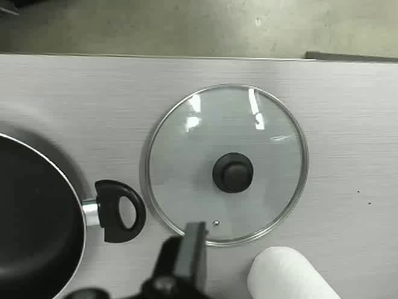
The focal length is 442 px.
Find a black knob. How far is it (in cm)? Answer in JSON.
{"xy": [235, 176], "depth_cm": 61.4}
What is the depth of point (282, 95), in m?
0.65
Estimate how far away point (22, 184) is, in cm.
60.2
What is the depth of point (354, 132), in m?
0.69
